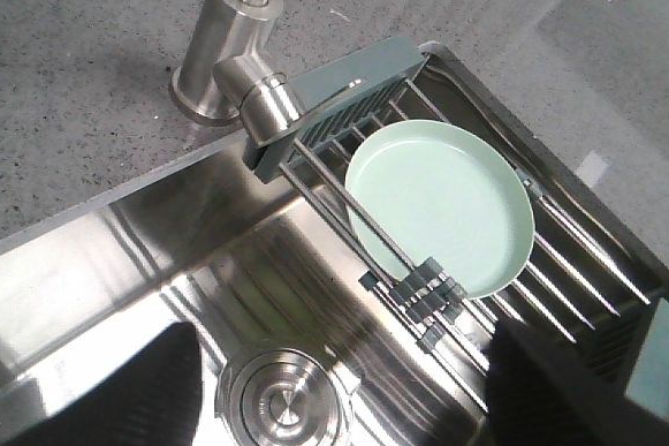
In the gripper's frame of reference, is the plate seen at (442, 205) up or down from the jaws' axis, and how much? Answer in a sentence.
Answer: The up/down offset of the plate seen at (442, 205) from the tool axis, in the gripper frame, is 122 mm down.
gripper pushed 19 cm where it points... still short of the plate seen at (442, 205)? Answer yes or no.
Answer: Yes
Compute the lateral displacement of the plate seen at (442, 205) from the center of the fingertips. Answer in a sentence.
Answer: Laterally, the plate seen at (442, 205) lies away from the gripper tips by 97 mm right.
